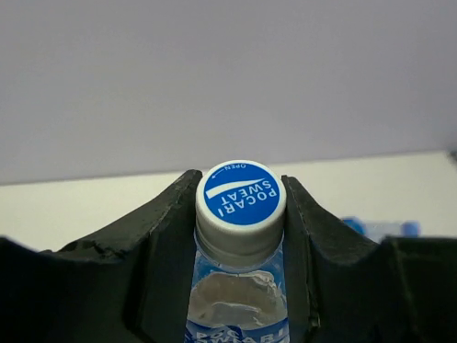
[request] Edge to edge, how wide is the cap at (240, 194)?
[1] 9.1 cm [2] 2.6 cm [3] 4.9 cm
[reply] 2
[request] At what distance from the camera does the bottle at (238, 315) appear?
[1] 27.3 cm [2] 13.9 cm
[reply] 2
